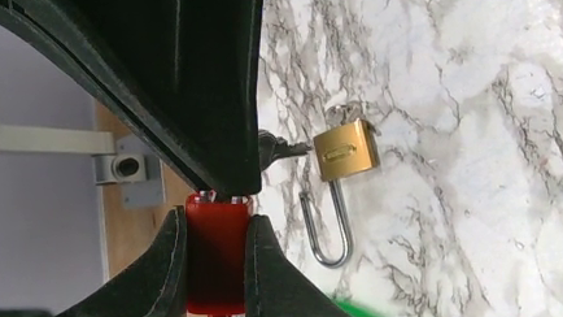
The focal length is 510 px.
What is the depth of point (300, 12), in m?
0.519
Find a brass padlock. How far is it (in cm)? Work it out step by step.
Pixel: (344, 150)
Opposite edges: (318, 158), (374, 141)
Span in the image = sqrt((374 - 318)**2 + (158 - 141)**2) = 59 px
Real span ~ 5.5 cm
Depth = focal length * real span / span in the image = 510 * 5.5 / 59 = 47.5 cm
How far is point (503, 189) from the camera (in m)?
0.386
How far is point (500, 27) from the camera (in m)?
0.386
